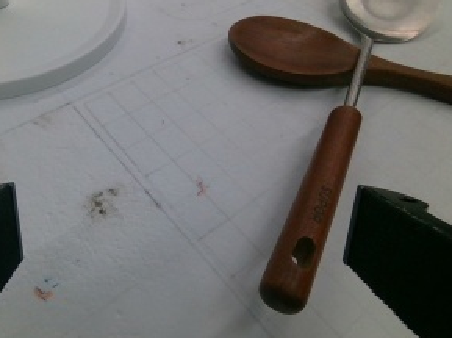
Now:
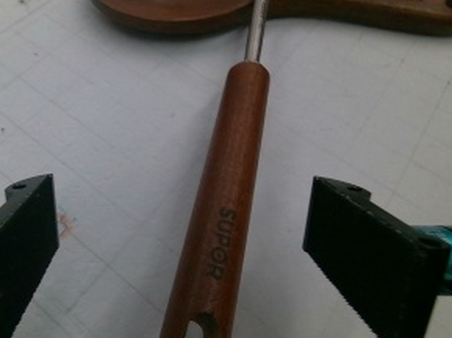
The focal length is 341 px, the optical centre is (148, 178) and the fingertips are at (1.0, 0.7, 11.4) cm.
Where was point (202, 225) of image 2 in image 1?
[308, 193]
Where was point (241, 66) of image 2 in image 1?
[342, 108]
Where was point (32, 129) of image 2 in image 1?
[182, 125]
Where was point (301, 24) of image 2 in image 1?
[388, 92]
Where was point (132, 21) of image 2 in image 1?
[260, 67]
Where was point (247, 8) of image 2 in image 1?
[348, 73]
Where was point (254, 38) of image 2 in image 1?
[352, 92]
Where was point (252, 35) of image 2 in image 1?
[351, 90]
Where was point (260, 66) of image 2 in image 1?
[356, 110]
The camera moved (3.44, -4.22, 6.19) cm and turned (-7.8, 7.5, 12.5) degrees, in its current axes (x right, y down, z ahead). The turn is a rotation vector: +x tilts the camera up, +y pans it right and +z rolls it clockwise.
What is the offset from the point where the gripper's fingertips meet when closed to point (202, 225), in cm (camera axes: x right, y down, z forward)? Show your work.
Same point in image 1: (308, 193)
Lens distortion: small
Without the rotation = (308, 193) rotated by (7.8, -7.5, -12.5) degrees = (252, 118)
Parallax in y = 118 − 225 = -107 px
Pixels from centre = 118 − 178 = -60 px
Depth = (focal length × move down − pixels from centre × move ahead) ÷ parallax = (341 × (-4.22) − (-60) × 6.19) ÷ (-107) = (-1439.02 − (-371.4)) ÷ (-107) = -1067.62 ÷ (-107) = 10.0 cm
Right of the camera = (x − centre x) × depth ÷ focal length = (202 − 148) × 10.0 ÷ 341 = 1.6 cm
Down from the camera = (y − centre y) × depth ÷ focal length = (225 − 178) × 10.0 ÷ 341 = 1.4 cm
Offset = (right, down, depth) − fingertips = (1.6, 1.4, 10.0) − (1.0, 0.7, 11.4) = (0.6, 0.7, -1.4) cm
Between the fingers? yes
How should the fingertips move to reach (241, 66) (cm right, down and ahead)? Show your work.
Same point in image 1: (342, 108)
Lens distortion: small
Without the rotation = (342, 108) rotated by (7.8, -7.5, -12.5) degrees = (270, 28)
Parallax in y = 28 − 66 = -38 px
Pixels from centre = 28 − 178 = -150 px
Depth = (focal length × move down − pixels from centre × move ahead) ÷ parallax = (341 × (-4.22) − (-150) × 6.19) ÷ (-38) = (-1439.02 − (-928.5)) ÷ (-38) = -510.52 ÷ (-38) = 13.4 cm
Right of the camera = (x − centre x) × depth ÷ focal length = (241 − 148) × 13.4 ÷ 341 = 3.7 cm
Down from the camera = (y − centre y) × depth ÷ focal length = (66 − 178) × 13.4 ÷ 341 = -4.4 cm
Offset = (right, down, depth) − fingertips = (3.7, -4.4, 13.4) − (1.0, 0.7, 11.4) = (2.7, -5.1, 2.0) cm
Between the fingers? no
